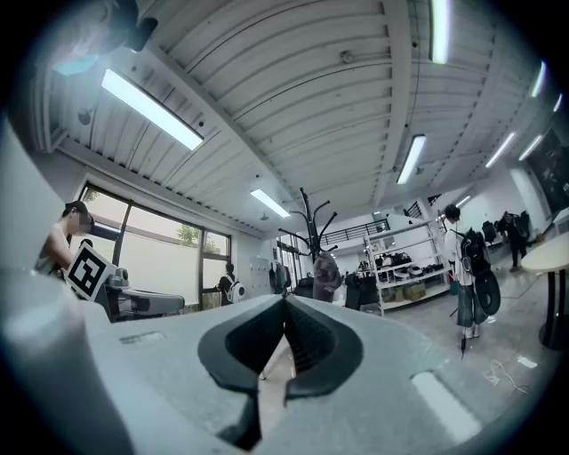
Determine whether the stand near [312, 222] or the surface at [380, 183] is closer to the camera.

the stand near [312, 222]

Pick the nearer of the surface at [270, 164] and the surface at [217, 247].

the surface at [270, 164]

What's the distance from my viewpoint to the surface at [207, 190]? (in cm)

about 223 centimetres

